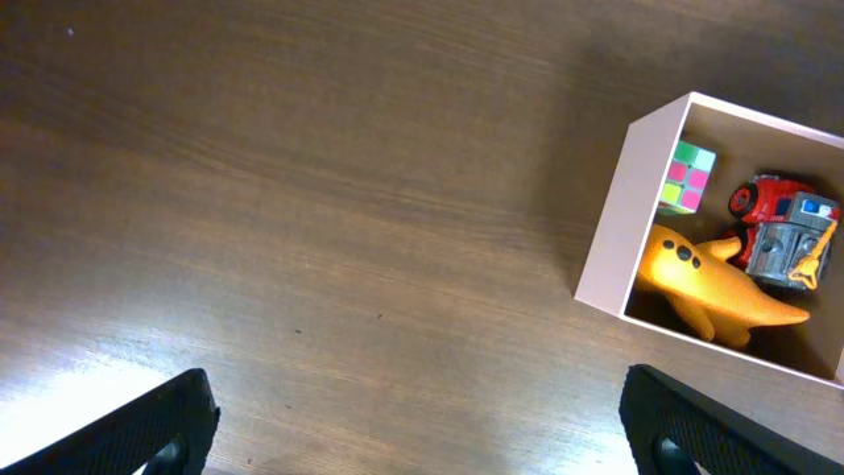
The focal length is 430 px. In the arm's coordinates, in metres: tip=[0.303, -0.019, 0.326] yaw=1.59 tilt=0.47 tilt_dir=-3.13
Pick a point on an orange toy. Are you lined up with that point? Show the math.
Orange toy: pixel (714, 294)
Spot straight below the gripper: (422, 277)
Offset right in the image ≈ 0.251 m
Offset up in the image ≈ -0.008 m
Image right, in the arm's axes = (cos(yaw), sin(yaw)) = (cos(1.59), sin(1.59)) = (-0.019, 1.000)
Image up, in the arm's axes = (-sin(yaw), cos(yaw)) = (-1.000, -0.019)
Move = offset right · image right + offset up · image up = 0.251 · (-0.019, 1.000) + (-0.008) · (-1.000, -0.019) = (0.003, 0.251) m
New position = tip + move = (0.303, -0.019) + (0.003, 0.251) = (0.306, 0.232) m
Distance to move = √(0.003² + 0.251²) = 0.251 m
Lined up (within 0.02 m)? 0.251 ≥ 0.02, so no
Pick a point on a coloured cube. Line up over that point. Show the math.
Coloured cube: pixel (693, 160)
Spot straight below the gripper: (422, 277)
Offset right in the image ≈ 0.238 m
Offset up in the image ≈ 0.109 m
Image right, in the arm's axes = (cos(yaw), sin(yaw)) = (cos(1.59), sin(1.59)) = (-0.019, 1.000)
Image up, in the arm's axes = (-sin(yaw), cos(yaw)) = (-1.000, -0.019)
Move = offset right · image right + offset up · image up = 0.238 · (-0.019, 1.000) + 0.109 · (-1.000, -0.019) = (-0.114, 0.236) m
New position = tip + move = (0.303, -0.019) + (-0.114, 0.236) = (0.189, 0.217) m
Distance to move = √((-0.114)² + 0.236²) = 0.262 m
Lined up before the move (within 0.02 m)? 0.262 ≥ 0.02, so no
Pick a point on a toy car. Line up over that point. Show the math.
Toy car: pixel (786, 215)
Spot straight below the gripper: (422, 277)
Offset right in the image ≈ 0.316 m
Offset up in the image ≈ 0.061 m
Image right, in the arm's axes = (cos(yaw), sin(yaw)) = (cos(1.59), sin(1.59)) = (-0.019, 1.000)
Image up, in the arm's axes = (-sin(yaw), cos(yaw)) = (-1.000, -0.019)
Move = offset right · image right + offset up · image up = 0.316 · (-0.019, 1.000) + 0.061 · (-1.000, -0.019) = (-0.067, 0.315) m
New position = tip + move = (0.303, -0.019) + (-0.067, 0.315) = (0.236, 0.296) m
Distance to move = √((-0.067)² + 0.315²) = 0.322 m
Lined up before the move (within 0.02 m)? 0.322 ≥ 0.02, so no
